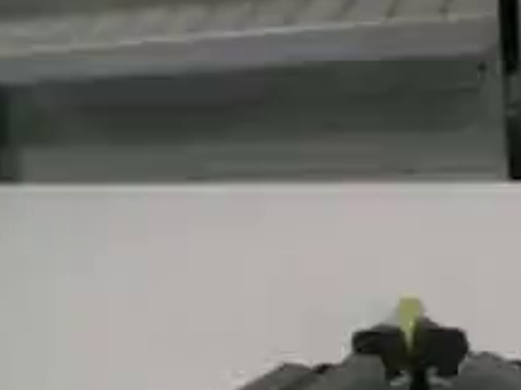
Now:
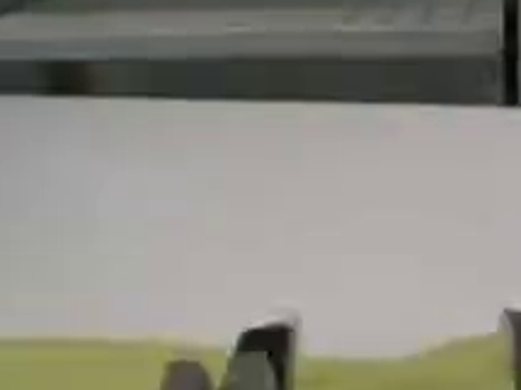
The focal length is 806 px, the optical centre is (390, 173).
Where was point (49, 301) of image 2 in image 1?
out of view
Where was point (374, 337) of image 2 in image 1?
out of view
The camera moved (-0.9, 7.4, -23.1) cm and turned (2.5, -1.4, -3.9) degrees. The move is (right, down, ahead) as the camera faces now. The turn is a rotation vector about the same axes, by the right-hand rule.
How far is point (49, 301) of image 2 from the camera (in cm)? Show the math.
In image 1: out of view, so can't triangulate
Depth by eye ≈ 41.1 cm
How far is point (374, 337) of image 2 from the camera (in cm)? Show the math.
In image 1: out of view, so can't triangulate
Depth by eye ≈ 36.1 cm
